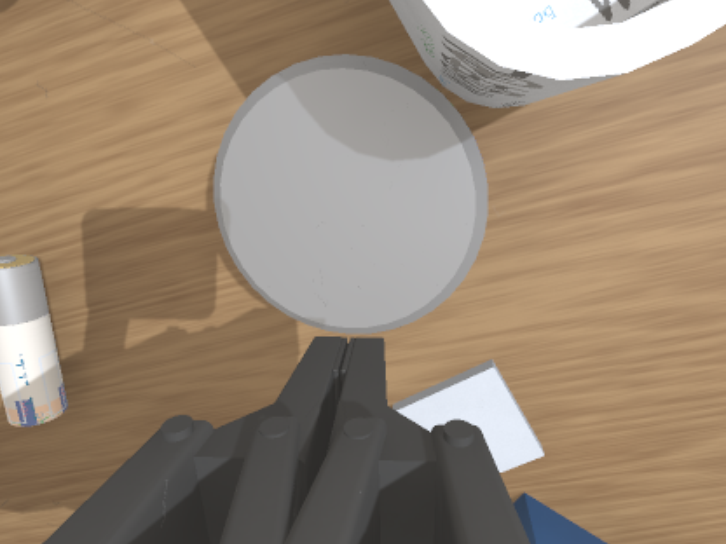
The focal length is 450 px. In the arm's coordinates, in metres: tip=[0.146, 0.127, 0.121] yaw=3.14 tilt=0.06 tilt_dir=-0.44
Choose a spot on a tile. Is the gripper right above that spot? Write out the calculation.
Tile: at (480, 407)
Spot straight below the gripper: (373, 313)
Offset right in the picture ≈ 0.039 m
Offset up in the picture ≈ -0.052 m
Picture right, in the arm's axes = (cos(yaw), sin(yaw)) = (cos(3.14), sin(3.14)) = (-1.000, 0.002)
Picture up, in the arm's axes = (-sin(yaw), cos(yaw)) = (-0.002, -1.000)
Move = offset right × picture right + offset up × picture up = 0.039 × (-1.000, 0.002) + (-0.052) × (-0.002, -1.000) = (-0.039, 0.052) m
Goal = tip + move = (0.146, 0.127) + (-0.039, 0.052) = (0.107, 0.179) m
Length of the move = √((-0.039)² + 0.052²) = 0.065 m
Lined up (within 0.02 m)? 0.065 ≥ 0.02, so no
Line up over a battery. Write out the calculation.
Battery: at (20, 337)
Spot straight below the gripper: (373, 313)
Offset right in the picture ≈ -0.145 m
Offset up in the picture ≈ -0.021 m
Picture right, in the arm's axes = (cos(yaw), sin(yaw)) = (cos(3.14), sin(3.14)) = (-1.000, 0.002)
Picture up, in the arm's axes = (-sin(yaw), cos(yaw)) = (-0.002, -1.000)
Move = offset right × picture right + offset up × picture up = -0.145 × (-1.000, 0.002) + (-0.021) × (-0.002, -1.000) = (0.145, 0.021) m
Goal = tip + move = (0.146, 0.127) + (0.145, 0.021) = (0.291, 0.148) m
Length of the move = √(0.145² + 0.021²) = 0.147 m
Lined up before the move (within 0.02 m)? 0.147 ≥ 0.02, so no
